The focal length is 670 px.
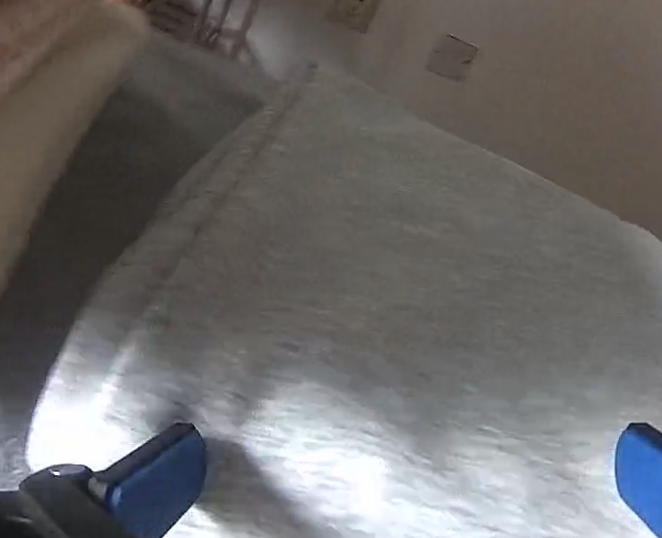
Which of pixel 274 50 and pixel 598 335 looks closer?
pixel 598 335

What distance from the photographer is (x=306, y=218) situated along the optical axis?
0.218 m

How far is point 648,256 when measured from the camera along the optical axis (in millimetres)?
284

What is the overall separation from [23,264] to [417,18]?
3.965ft

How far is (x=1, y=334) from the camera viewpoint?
18.8 centimetres

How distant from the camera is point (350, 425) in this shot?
16.5 cm

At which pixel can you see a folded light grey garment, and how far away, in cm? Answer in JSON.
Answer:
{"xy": [395, 306], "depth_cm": 20.3}

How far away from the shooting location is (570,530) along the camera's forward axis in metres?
0.165

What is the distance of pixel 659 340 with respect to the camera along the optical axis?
230 mm

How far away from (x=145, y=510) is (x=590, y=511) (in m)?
0.122

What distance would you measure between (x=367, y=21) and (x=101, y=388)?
4.109ft

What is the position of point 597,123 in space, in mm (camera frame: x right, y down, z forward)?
(587, -327, 1386)

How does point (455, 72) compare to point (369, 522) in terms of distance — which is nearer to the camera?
point (369, 522)

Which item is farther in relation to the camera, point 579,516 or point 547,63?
point 547,63

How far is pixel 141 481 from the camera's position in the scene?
0.359ft

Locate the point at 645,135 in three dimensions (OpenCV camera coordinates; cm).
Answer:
(71.2, -30.8, 139.6)

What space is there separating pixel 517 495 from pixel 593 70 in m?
1.351

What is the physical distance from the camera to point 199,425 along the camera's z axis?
6.02 inches
